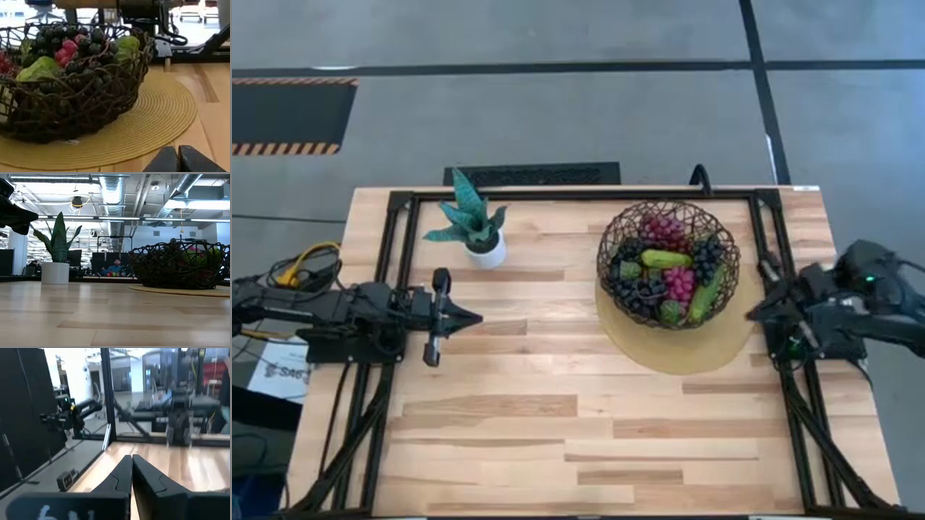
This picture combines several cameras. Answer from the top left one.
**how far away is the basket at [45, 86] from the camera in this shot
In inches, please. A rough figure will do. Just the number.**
15

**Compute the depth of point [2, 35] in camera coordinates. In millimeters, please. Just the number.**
601

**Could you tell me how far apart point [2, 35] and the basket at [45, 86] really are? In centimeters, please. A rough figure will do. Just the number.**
27

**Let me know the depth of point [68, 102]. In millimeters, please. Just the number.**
381

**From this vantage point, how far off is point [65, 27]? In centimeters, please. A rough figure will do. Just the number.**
58

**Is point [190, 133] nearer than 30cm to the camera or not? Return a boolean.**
false

